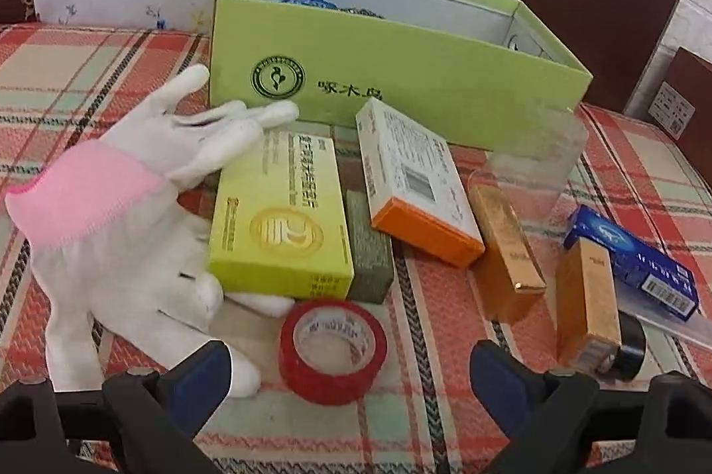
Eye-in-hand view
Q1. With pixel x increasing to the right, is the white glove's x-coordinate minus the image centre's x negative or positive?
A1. negative

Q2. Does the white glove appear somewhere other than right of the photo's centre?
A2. yes

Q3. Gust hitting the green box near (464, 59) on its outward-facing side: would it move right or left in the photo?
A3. left

